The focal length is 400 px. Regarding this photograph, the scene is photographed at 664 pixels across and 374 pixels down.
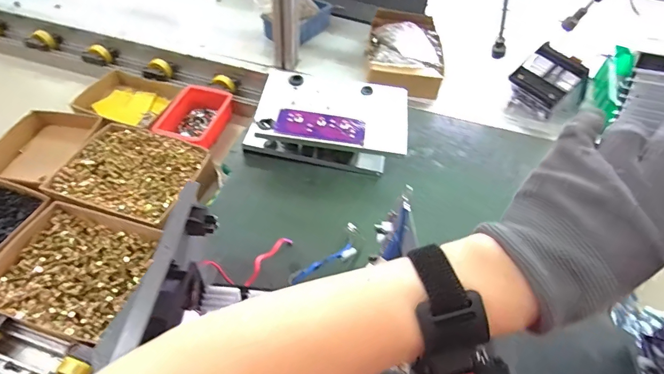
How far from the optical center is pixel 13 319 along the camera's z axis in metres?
0.495

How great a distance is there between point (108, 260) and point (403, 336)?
1.649 ft

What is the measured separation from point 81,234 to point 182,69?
41.8 centimetres

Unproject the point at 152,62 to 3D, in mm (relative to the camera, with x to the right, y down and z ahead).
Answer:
(-380, -264, 846)

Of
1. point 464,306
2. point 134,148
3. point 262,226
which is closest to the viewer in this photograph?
point 464,306

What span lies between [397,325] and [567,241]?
10.3 centimetres

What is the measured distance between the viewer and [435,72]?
751mm

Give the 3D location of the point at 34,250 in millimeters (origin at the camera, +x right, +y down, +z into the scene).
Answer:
(-432, 93, 579)

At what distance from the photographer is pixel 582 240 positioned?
212 mm

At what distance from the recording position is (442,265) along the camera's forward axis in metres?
0.226

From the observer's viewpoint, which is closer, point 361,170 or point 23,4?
point 361,170

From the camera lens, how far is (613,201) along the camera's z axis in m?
0.213

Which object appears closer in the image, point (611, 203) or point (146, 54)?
point (611, 203)

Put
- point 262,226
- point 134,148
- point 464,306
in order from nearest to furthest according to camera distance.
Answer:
point 464,306 < point 262,226 < point 134,148

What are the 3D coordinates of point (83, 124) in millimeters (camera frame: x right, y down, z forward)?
(-503, -126, 804)

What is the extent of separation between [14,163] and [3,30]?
1.396ft

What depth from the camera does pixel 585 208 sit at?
0.219 meters

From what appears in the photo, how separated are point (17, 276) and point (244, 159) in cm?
35.2

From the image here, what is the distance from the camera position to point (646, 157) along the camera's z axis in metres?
0.226

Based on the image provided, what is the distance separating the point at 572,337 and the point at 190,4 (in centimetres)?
107.9

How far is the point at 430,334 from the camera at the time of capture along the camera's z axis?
21.4cm

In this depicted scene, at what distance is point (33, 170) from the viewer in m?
0.761

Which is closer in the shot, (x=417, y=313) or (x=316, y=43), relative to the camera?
(x=417, y=313)
